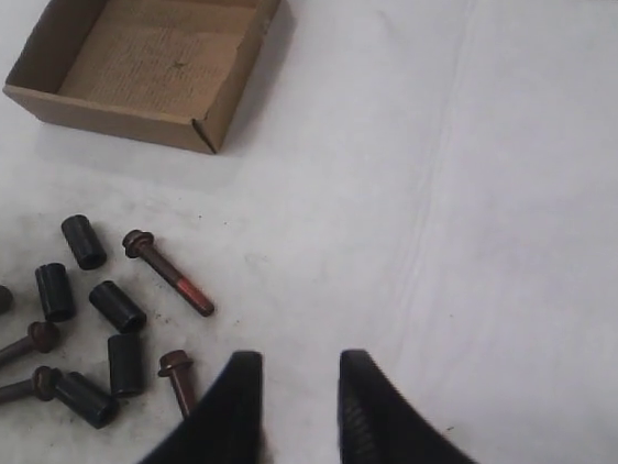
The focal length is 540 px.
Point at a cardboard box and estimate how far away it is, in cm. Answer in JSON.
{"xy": [116, 116], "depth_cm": 35.9}
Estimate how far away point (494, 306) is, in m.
0.297
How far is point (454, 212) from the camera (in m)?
0.322
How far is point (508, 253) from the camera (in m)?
0.307
